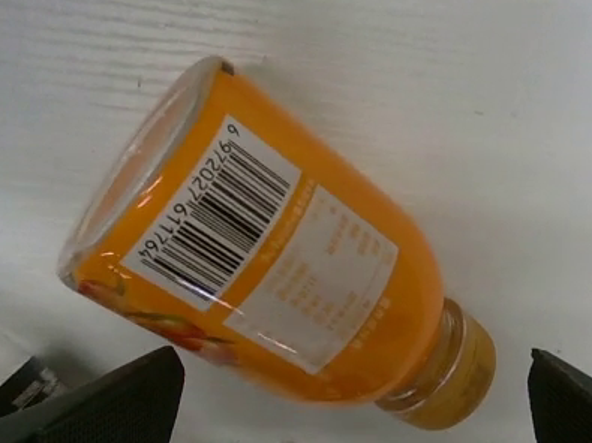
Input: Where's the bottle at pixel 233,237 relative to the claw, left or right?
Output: Left.
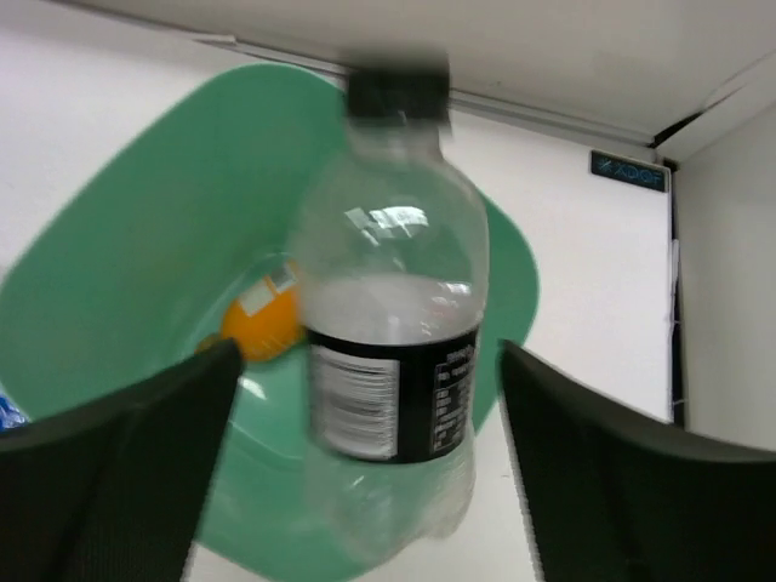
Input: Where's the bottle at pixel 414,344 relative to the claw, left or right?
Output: Right.
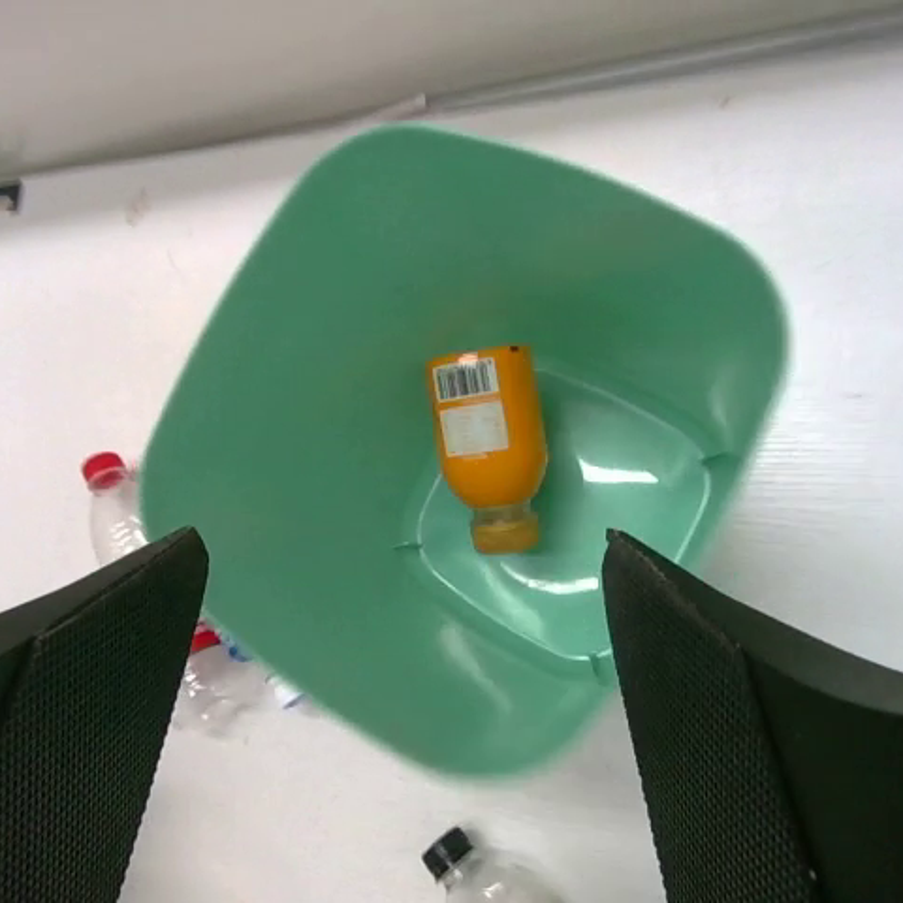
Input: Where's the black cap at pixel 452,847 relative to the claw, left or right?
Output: Right.
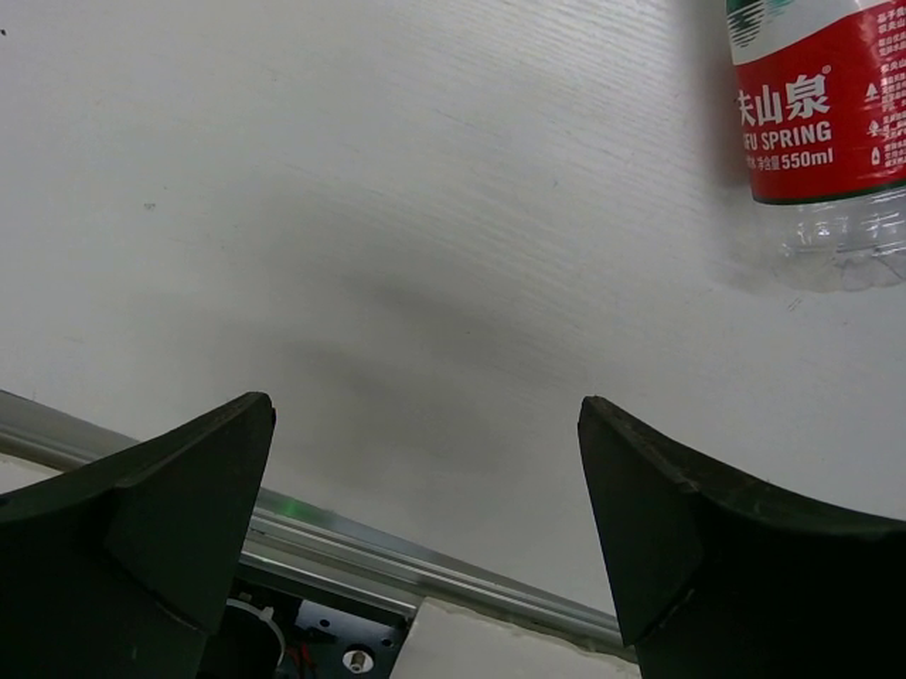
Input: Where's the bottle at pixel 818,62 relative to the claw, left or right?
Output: Right.
